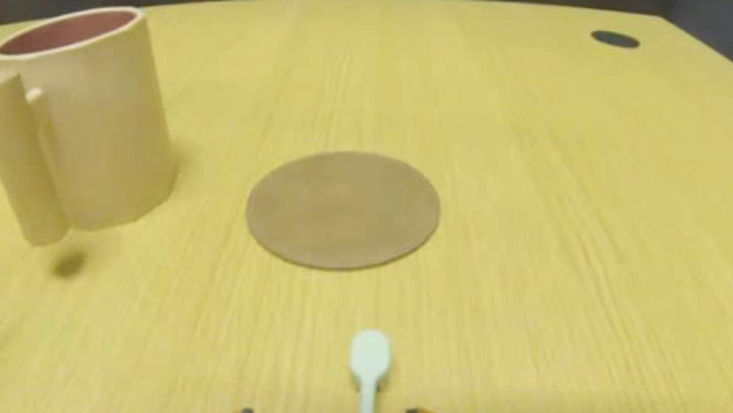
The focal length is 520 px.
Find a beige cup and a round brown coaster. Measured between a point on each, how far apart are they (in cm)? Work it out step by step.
Beige cup: pixel (70, 117), depth ≈ 19.3 cm
Round brown coaster: pixel (345, 210), depth ≈ 24.2 cm
Difference in the image plane ≈ 12.1 cm
Depth difference = 24.2 − 19.3 = 4.9 cm
Straight-line distance = √(difference in the image plane² + depth difference²) = √(12.1² + 4.9²) = 13.1 cm
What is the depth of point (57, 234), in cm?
18.7
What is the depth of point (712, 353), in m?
0.153
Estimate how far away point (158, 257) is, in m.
0.217
